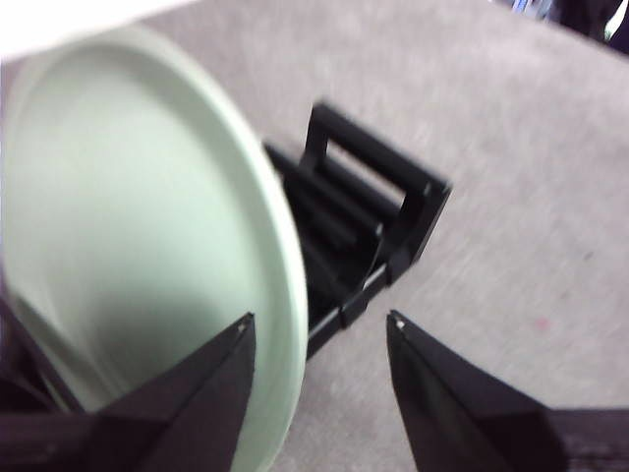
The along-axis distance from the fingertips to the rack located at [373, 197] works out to 19.5 centimetres.
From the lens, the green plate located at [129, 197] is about 20.4 centimetres away.
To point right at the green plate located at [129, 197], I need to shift 8.8 centimetres to the left and 1.7 centimetres up.
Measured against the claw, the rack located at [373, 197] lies right.
